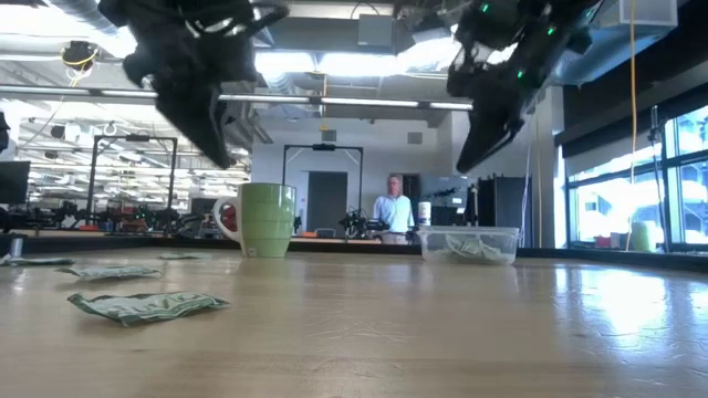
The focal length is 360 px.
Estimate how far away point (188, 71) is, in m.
0.35
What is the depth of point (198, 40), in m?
0.38
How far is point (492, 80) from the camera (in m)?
0.39
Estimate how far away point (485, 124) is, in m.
0.45
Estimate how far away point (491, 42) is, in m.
0.46
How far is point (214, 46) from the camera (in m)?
0.38
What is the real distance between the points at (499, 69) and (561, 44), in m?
0.07
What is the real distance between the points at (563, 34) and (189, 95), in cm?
42.5
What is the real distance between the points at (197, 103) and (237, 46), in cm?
7.4
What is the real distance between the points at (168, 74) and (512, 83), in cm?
38.0
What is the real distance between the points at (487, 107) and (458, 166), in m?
0.08
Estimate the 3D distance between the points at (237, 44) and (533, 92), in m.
0.35
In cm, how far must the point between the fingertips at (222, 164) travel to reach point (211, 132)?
3.6
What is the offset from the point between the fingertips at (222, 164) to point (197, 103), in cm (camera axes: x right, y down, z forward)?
-1.9, -6.1, -1.9
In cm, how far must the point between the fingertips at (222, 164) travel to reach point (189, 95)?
7.6
